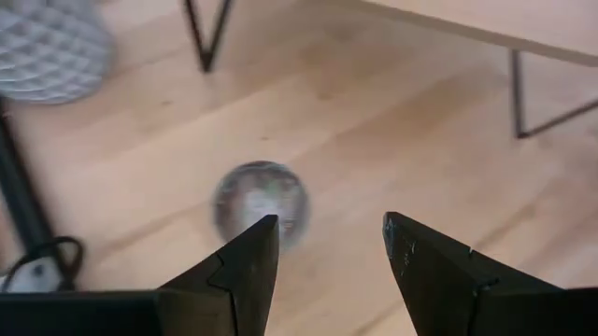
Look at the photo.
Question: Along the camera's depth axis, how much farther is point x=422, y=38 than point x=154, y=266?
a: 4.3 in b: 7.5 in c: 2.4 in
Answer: a

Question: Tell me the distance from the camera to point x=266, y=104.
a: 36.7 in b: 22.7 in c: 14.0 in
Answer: c

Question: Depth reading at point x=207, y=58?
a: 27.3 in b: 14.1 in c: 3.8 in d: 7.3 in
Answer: b

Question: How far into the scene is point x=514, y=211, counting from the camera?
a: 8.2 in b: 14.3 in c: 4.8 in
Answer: b

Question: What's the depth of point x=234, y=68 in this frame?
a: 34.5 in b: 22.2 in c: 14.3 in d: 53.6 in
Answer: c

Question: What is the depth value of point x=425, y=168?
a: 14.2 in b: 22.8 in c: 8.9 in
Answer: a

